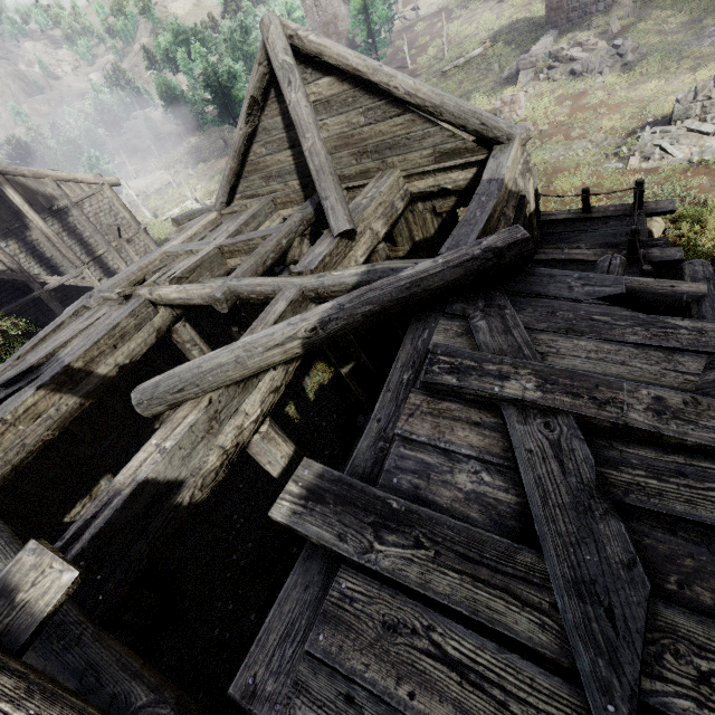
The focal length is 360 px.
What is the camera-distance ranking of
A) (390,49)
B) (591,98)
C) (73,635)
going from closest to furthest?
1. (73,635)
2. (591,98)
3. (390,49)

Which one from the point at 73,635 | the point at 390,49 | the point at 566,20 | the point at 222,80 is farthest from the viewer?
the point at 390,49

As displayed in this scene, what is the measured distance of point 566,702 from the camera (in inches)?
68.4

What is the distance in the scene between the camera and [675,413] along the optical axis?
256 centimetres

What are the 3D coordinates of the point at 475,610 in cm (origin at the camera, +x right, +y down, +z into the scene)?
(66, 142, 201)

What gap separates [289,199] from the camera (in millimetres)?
9852

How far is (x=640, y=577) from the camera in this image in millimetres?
1940

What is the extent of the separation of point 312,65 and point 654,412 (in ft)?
28.4

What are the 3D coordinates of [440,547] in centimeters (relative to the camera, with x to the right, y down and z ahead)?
(52, 119, 224)

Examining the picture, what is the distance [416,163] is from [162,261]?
22.8 ft

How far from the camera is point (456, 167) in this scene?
7707mm

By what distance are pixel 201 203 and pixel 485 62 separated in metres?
27.9

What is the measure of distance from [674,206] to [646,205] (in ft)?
1.86

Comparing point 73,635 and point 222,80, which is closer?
point 73,635

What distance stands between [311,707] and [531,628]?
125 centimetres

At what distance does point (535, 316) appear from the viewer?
11.7 feet

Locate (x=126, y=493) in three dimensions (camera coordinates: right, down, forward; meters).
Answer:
(-2.27, 1.33, 3.52)

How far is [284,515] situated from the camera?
8.14ft

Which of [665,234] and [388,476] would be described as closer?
[388,476]

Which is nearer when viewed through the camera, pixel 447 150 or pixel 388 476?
pixel 388 476

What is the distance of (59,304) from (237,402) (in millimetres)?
20476

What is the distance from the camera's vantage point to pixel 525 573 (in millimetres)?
2082

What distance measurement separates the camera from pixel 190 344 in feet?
27.5
